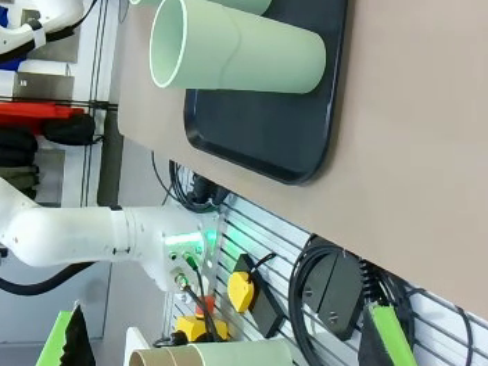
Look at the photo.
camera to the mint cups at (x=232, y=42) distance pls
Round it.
43 cm

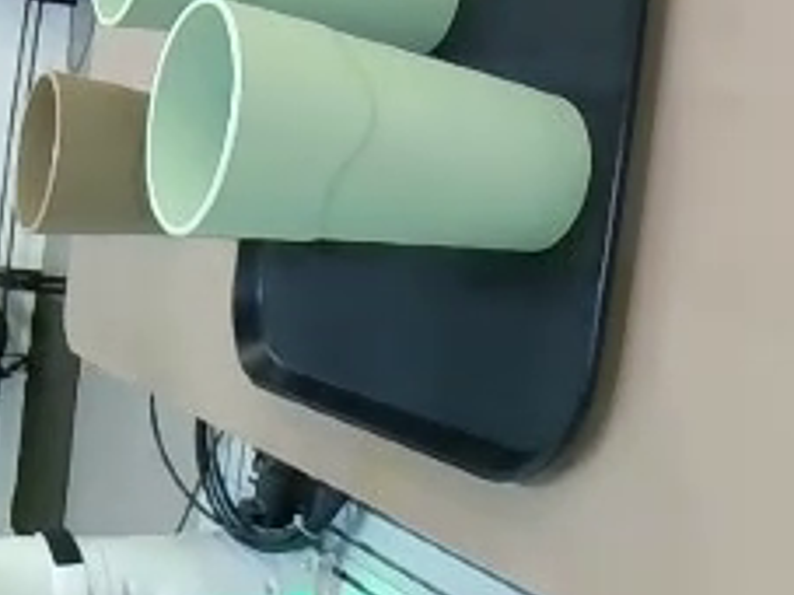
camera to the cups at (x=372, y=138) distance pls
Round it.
43 cm

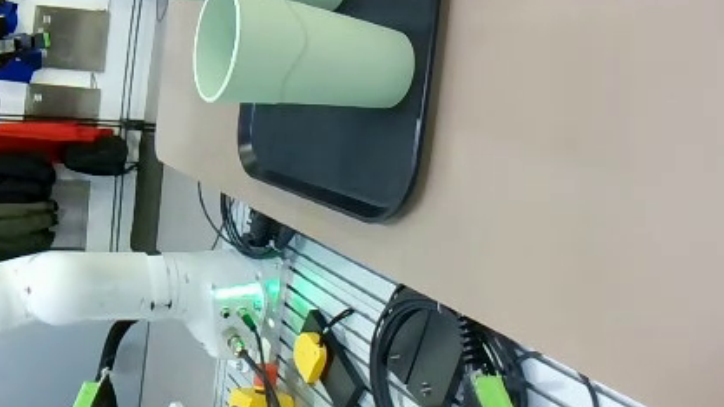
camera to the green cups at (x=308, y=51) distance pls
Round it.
44 cm

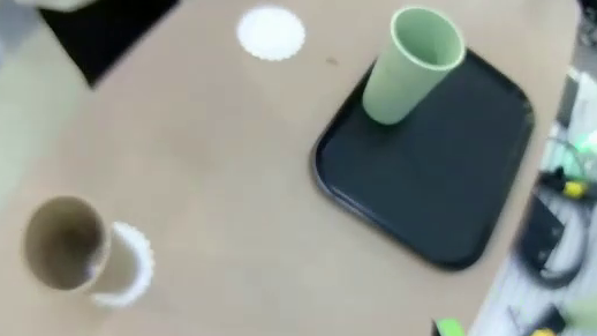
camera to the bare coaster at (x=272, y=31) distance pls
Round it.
59 cm

